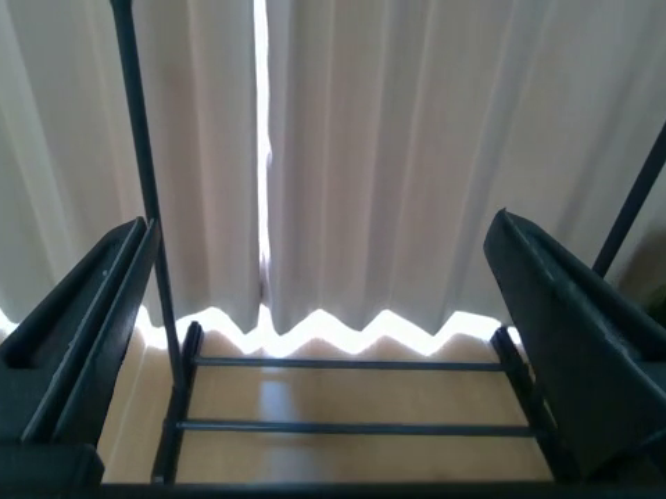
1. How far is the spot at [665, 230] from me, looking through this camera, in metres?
Around 1.021 m
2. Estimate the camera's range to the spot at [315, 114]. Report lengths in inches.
Around 31.8 in
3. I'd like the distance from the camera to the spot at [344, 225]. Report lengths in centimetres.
Around 93.8 cm
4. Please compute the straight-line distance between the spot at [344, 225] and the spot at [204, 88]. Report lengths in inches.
Around 14.8 in
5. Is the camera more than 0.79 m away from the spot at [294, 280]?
Yes
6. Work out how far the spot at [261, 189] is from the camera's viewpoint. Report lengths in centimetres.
Around 87.5 cm
